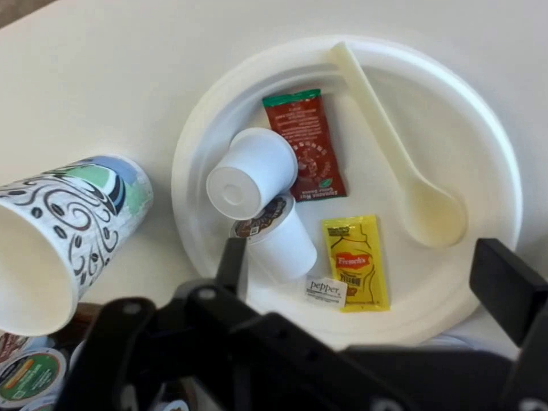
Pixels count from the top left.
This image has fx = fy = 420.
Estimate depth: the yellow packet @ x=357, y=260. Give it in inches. 12.0 in, roughly.
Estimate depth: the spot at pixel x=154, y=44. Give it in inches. 10.8 in, roughly.
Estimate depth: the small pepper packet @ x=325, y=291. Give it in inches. 12.6 in, roughly.
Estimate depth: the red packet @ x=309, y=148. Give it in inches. 10.7 in, roughly.
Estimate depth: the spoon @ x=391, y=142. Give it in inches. 10.1 in, roughly.
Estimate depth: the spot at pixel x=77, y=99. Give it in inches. 11.9 in, roughly.
